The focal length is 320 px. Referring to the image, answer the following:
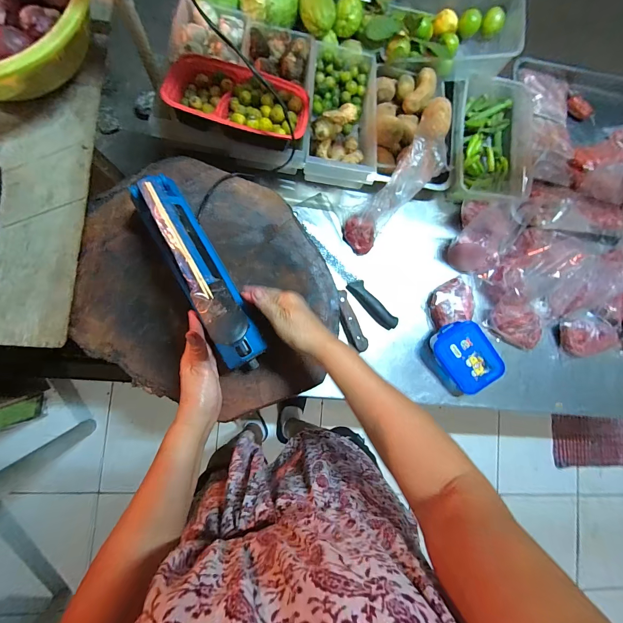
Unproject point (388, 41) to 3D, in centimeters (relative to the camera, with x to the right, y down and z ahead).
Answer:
(14.9, -52.6, 62.0)

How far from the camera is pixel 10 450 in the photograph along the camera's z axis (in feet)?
3.551

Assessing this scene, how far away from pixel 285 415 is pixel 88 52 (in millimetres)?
1052

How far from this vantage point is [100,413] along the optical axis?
45.00 inches

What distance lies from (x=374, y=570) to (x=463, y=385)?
1.618ft

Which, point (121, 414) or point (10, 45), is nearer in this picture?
point (10, 45)

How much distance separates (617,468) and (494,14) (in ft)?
5.908

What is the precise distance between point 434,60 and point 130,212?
646mm

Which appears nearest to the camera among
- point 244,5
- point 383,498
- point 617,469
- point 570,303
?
point 383,498

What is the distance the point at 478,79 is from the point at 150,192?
712mm

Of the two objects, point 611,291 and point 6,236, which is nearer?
point 6,236

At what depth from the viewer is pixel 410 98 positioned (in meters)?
0.633

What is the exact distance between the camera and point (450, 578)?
273 mm

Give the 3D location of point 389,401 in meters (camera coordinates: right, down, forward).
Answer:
(0.093, 0.107, 0.386)

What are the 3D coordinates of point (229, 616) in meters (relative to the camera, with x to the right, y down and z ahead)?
(-0.056, 0.205, 0.219)

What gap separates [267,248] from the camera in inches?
21.91

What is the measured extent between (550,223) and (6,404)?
1.494 metres

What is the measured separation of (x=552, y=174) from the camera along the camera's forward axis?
0.691 meters

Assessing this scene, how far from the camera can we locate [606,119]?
31.28 inches

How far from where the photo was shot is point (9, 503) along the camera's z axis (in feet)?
3.567

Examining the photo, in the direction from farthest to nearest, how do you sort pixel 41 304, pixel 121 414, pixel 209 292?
1. pixel 121 414
2. pixel 41 304
3. pixel 209 292

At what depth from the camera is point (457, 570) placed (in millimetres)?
273

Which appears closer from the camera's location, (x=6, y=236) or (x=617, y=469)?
(x=6, y=236)
